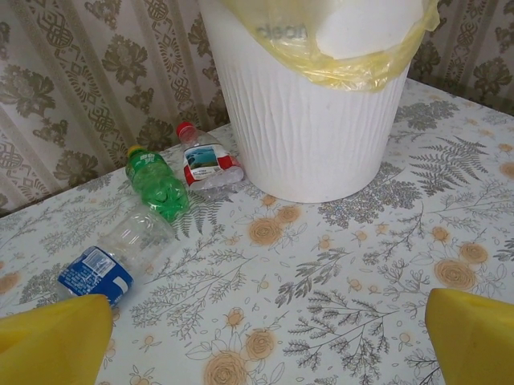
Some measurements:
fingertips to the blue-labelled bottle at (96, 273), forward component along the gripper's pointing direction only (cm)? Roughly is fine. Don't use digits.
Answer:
Eighteen centimetres
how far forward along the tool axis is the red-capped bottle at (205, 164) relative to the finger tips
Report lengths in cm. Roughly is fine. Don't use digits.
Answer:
Thirty-six centimetres
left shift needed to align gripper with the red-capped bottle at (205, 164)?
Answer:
Yes
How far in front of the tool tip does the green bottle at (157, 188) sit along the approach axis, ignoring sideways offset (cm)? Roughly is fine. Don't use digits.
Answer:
Thirty centimetres
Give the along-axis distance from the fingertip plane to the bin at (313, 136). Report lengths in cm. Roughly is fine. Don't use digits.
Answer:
Twenty-seven centimetres
